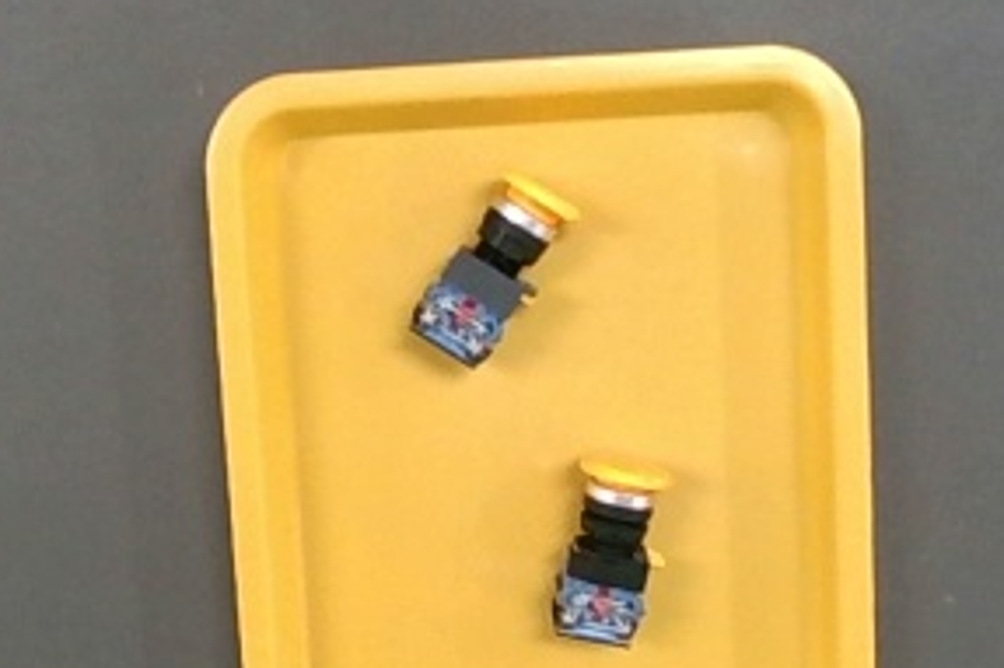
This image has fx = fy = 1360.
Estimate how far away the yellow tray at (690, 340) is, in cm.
56.4
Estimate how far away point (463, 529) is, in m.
0.59
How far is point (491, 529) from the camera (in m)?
0.59
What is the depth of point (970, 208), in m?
0.57
